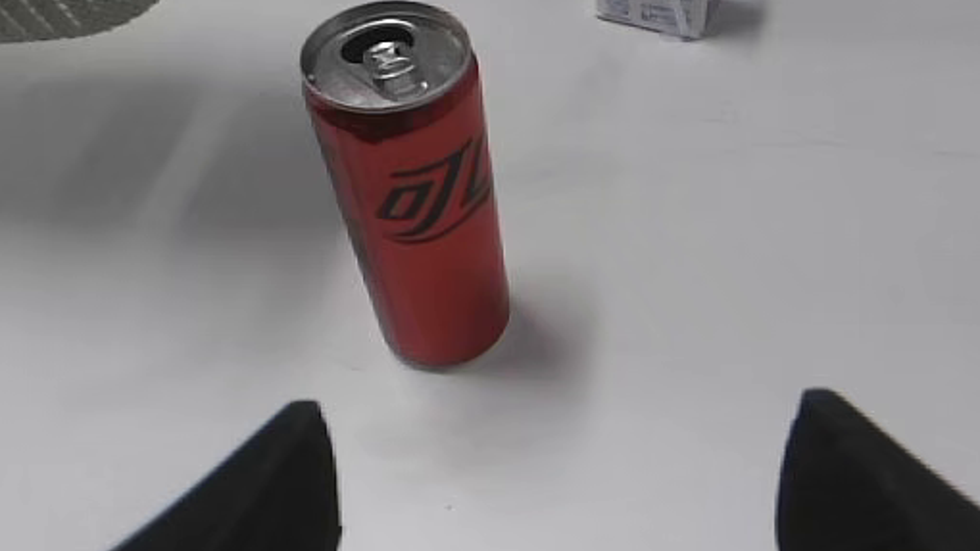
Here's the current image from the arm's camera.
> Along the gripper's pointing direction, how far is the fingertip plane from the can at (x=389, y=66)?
About 0.190 m.
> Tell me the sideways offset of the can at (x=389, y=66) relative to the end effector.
Roughly 0.049 m to the left.
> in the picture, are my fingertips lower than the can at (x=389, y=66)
Yes.
